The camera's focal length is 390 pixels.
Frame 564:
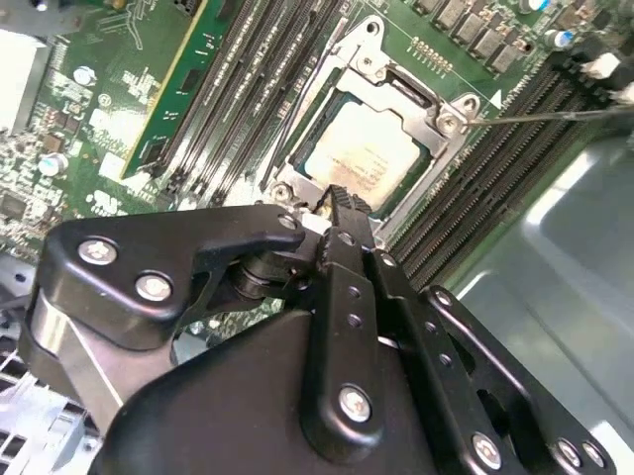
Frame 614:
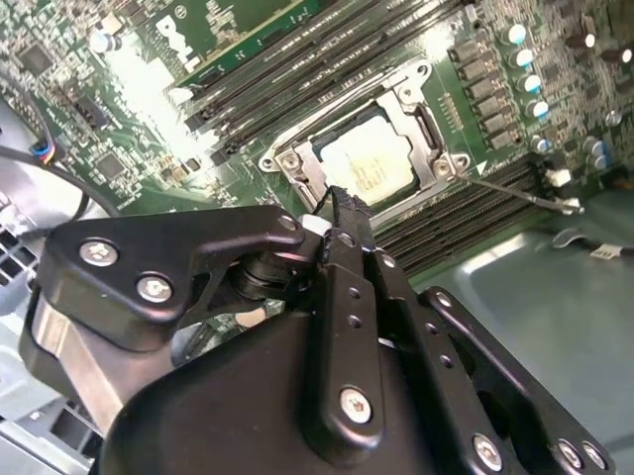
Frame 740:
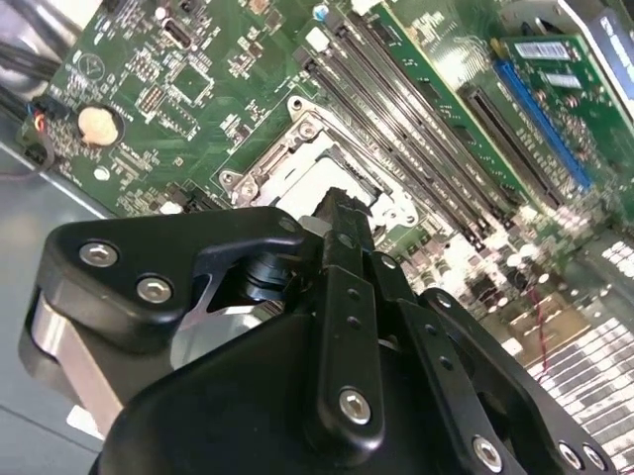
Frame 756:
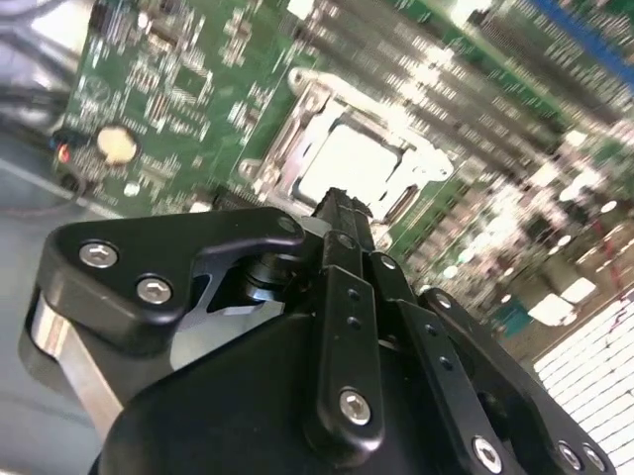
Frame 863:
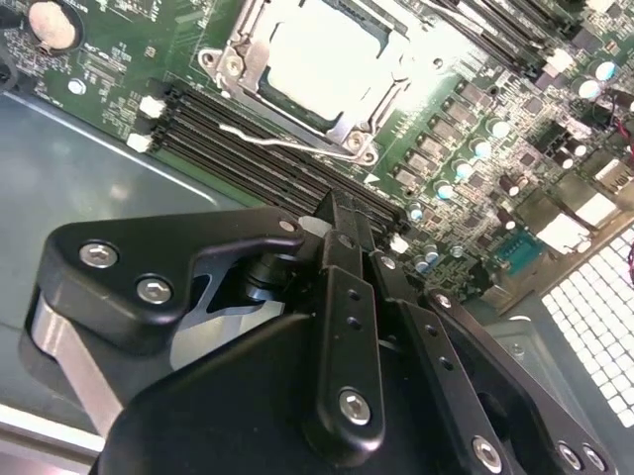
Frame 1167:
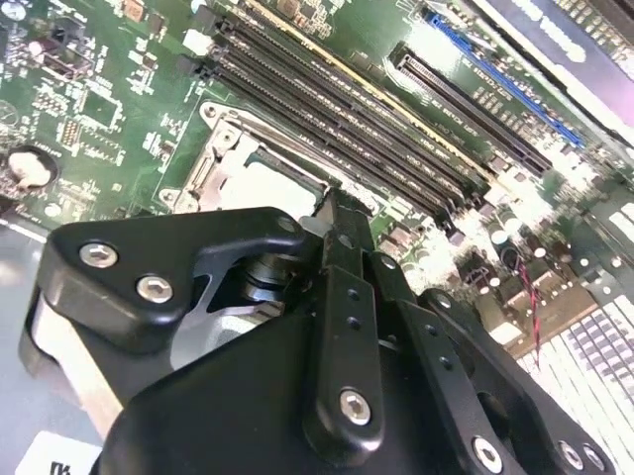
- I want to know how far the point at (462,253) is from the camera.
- ~8.9 in.
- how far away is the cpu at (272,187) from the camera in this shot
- ~7.8 in.
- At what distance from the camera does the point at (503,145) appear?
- ~7.0 in.
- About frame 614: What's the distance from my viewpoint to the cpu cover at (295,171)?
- ~8.5 in.
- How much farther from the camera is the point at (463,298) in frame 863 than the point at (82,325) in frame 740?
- 7.5 in.
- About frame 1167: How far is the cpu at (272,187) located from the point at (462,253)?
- ~4.5 in.
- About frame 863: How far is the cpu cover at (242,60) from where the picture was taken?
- ~7.2 in.
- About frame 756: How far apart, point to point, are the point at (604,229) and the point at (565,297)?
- ~1.8 in.
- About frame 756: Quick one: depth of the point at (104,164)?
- ~8.6 in.
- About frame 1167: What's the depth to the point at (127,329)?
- ~2.6 in.
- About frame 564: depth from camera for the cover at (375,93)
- ~6.6 in.
